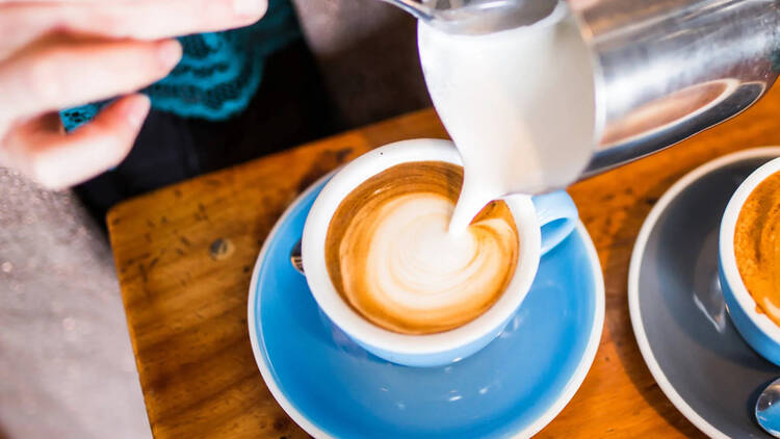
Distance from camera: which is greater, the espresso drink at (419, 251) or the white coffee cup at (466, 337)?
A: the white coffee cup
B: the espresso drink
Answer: B: the espresso drink
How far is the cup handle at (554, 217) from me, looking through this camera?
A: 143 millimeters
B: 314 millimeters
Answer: B: 314 millimeters
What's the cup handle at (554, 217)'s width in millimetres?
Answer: 16 millimeters
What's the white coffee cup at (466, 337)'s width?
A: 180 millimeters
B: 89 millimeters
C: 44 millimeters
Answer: B: 89 millimeters
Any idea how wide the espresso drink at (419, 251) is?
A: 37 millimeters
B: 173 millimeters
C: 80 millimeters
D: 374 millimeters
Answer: C: 80 millimeters
